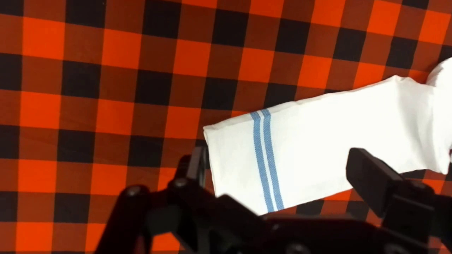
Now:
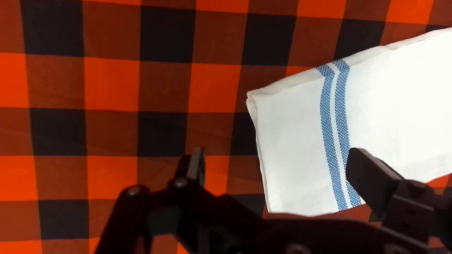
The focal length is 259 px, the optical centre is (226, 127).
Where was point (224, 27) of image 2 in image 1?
[190, 85]
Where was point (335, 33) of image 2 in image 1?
[264, 91]
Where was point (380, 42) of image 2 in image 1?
[294, 98]
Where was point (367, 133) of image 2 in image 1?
[287, 158]
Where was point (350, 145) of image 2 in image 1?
[276, 166]
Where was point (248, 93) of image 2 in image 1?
[203, 127]
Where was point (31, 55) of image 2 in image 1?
[64, 96]
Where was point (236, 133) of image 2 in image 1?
hidden
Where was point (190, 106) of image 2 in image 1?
[166, 133]
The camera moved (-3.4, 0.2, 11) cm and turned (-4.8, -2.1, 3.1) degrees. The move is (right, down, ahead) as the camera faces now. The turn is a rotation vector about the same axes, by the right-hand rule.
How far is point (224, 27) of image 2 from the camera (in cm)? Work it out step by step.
Same point in image 1: (190, 85)
Lens distortion: small
Without the rotation = (190, 85) rotated by (4.8, 2.1, -3.1) degrees = (196, 64)
Disparity in y = 64 - 27 = 37 px
Pixels from centre = 64 - 127 = -63 px
Depth = (focal length · move down - pixels from centre · move ahead) / disparity = (259 · 0.2 - (-63) · 11) / 37 = (51.8 - (-693)) / 37 = 744.8 / 37 = 20.1 cm
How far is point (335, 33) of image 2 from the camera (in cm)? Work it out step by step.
Same point in image 1: (264, 91)
Lens distortion: small
Without the rotation = (264, 91) rotated by (4.8, 2.1, -3.1) degrees = (272, 66)
Disparity in x = 272 - 335 = -63 px
Pixels from centre = 272 - 226 = 46 px
Depth = (focal length · move right - pixels from centre · move ahead) / disparity = (259 · (-3.4) - 46 · 11) / (-63) = (-880.6 - 506) / (-63) = -1386.6 / (-63) = 22.0 cm
